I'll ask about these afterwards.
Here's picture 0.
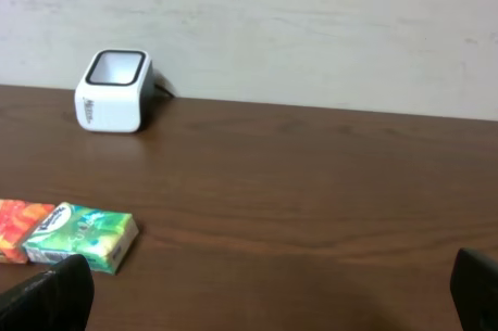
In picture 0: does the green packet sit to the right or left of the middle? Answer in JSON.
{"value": "left"}
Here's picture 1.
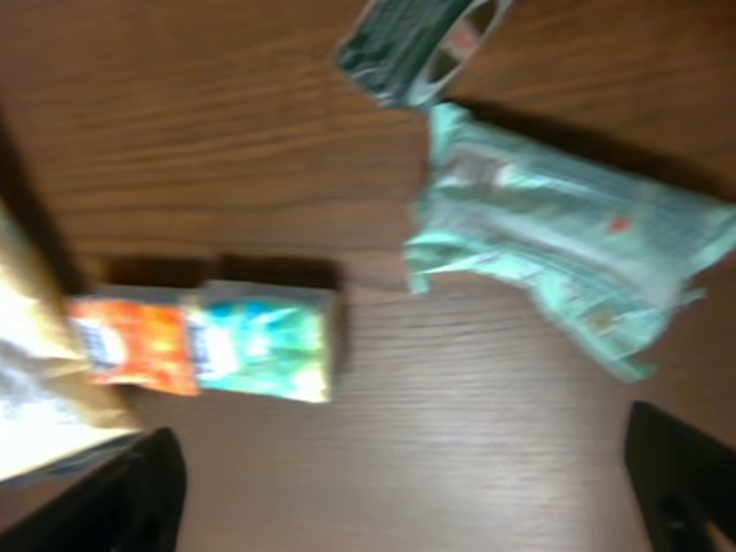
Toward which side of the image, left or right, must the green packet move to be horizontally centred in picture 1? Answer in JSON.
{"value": "left"}
